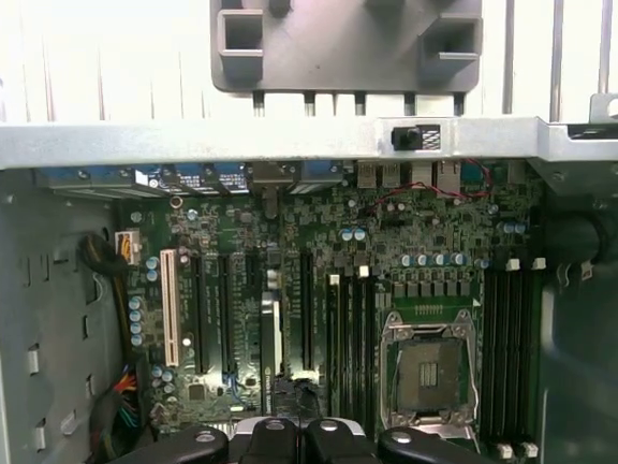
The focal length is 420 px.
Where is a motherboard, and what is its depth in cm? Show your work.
Location: (368, 298)
Edge pixels: (129, 294), (534, 312)
Apparent size = √((534 - 129)² + (312 - 294)²) = 405 px
True size ≈ 31.5 cm
Depth = focal length × true size / apparent size = 420 × 31.5 / 405 = 32.7 cm
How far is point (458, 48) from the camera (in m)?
0.298
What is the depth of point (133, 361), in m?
0.307
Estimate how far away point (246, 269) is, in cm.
32.0
